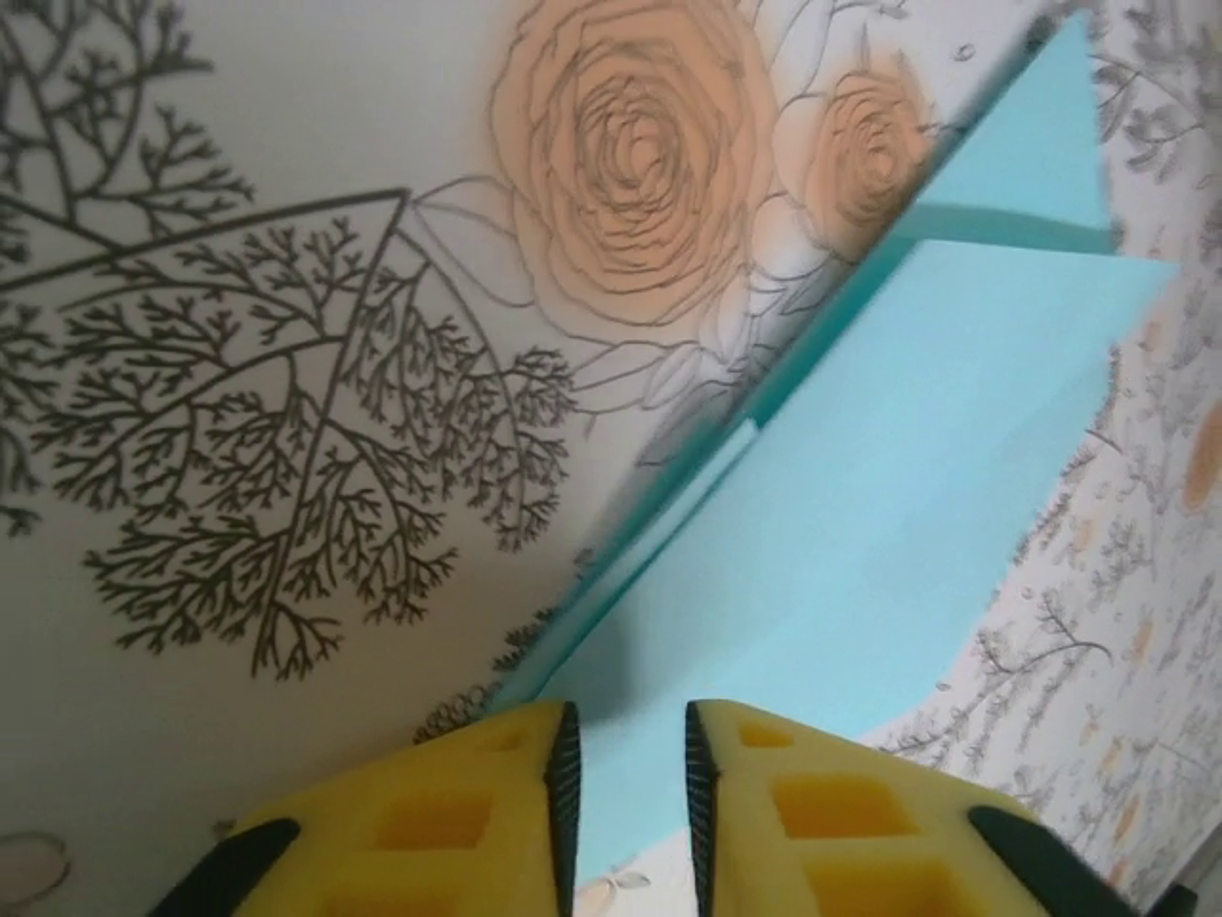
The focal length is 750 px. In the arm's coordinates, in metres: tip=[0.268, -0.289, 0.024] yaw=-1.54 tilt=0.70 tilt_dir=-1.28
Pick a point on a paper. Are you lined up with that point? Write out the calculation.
Paper: pixel (898, 497)
Where the gripper would land if lowered vertically: (595, 704)
Gap right in the image ≈ 0.066 m
Gap up in the image ≈ 0.014 m
Image right, in the arm's axes = (cos(yaw), sin(yaw)) = (cos(-1.54), sin(-1.54)) = (0.031, -1.000)
Image up, in the arm's axes = (-sin(yaw), cos(yaw)) = (1.000, 0.031)
Move = gap right * image right + gap up * image up = 0.066 * (0.031, -1.000) + 0.014 * (1.000, 0.031) = (0.016, -0.066) m
Target = tip + move = (0.268, -0.289) + (0.016, -0.066) = (0.284, -0.355) m
Distance to move = sqrt(0.016^2 + (-0.066)^2) = 0.068 m
Lined up (within 0.02 m)? 0.068 >= 0.02, so no
